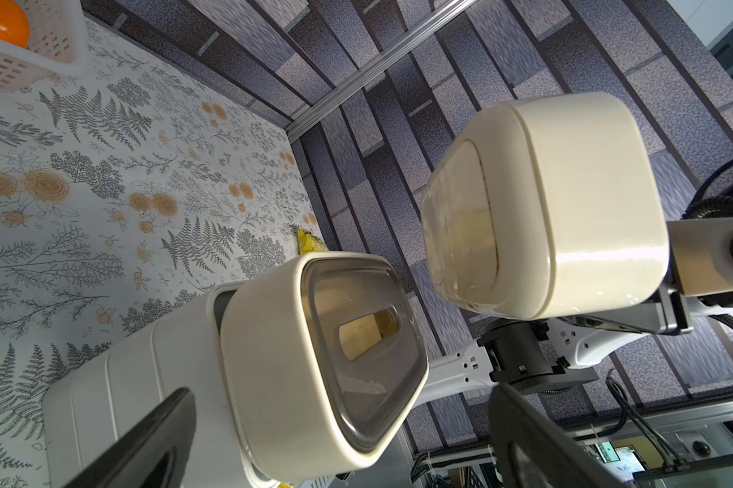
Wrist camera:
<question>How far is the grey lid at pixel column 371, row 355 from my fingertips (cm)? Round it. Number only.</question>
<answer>12</answer>
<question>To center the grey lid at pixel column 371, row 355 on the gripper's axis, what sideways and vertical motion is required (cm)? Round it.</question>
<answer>right by 2 / down by 8</answer>
